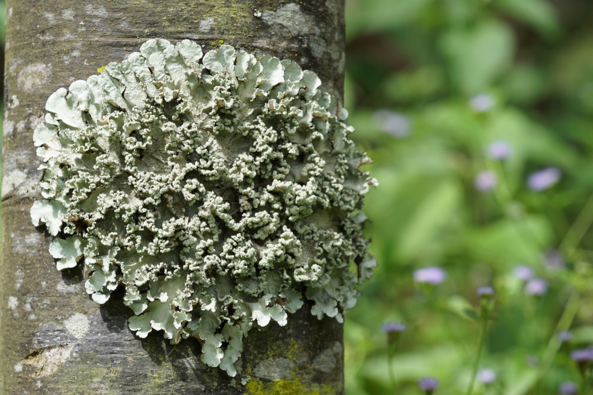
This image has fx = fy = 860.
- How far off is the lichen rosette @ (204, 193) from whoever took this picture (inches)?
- About 10.0 inches from the camera.
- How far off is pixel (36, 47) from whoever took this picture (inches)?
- About 10.3 inches from the camera.
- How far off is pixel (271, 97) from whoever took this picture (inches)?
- About 10.3 inches from the camera.
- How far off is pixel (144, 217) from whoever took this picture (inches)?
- About 10.0 inches from the camera.
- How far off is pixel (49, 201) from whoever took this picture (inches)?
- About 10.1 inches from the camera.
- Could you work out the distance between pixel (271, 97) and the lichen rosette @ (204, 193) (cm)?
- roughly 3.6 centimeters
